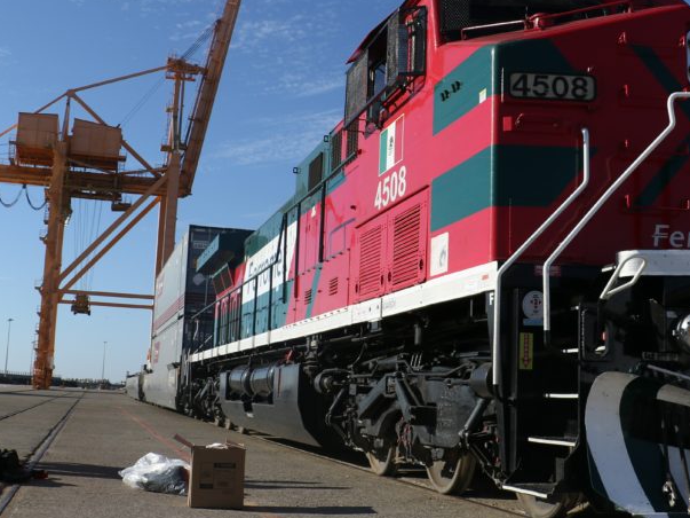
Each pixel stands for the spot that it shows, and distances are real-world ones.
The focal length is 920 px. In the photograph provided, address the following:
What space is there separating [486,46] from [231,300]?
10415 millimetres

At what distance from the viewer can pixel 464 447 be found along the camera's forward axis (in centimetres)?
571

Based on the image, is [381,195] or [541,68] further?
[381,195]

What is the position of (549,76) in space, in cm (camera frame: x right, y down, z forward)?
(123, -109, 540)

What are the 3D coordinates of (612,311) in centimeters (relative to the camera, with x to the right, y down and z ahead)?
(138, 27, 466)

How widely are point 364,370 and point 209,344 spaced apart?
31.7 ft

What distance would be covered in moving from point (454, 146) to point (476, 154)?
1.13ft

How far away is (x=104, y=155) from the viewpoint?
37.7 meters

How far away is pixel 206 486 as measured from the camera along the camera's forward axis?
5941 millimetres

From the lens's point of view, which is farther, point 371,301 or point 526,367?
point 371,301

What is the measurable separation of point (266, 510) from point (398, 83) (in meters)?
3.06

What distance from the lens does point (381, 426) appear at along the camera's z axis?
7152 mm

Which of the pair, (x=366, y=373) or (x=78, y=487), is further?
(x=366, y=373)

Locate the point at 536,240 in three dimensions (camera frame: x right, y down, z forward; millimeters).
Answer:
(1078, -107, 5115)

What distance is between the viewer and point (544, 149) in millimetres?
5355

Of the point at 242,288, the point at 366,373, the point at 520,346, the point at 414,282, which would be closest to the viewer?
the point at 520,346

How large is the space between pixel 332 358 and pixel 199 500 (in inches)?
125

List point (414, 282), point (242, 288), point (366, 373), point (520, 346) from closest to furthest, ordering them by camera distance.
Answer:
point (520, 346)
point (414, 282)
point (366, 373)
point (242, 288)

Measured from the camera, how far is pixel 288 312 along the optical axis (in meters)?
10.7

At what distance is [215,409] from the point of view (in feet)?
51.7

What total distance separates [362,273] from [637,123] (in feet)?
9.61

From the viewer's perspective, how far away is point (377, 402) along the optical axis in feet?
23.3

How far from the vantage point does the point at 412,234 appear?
6.58 m
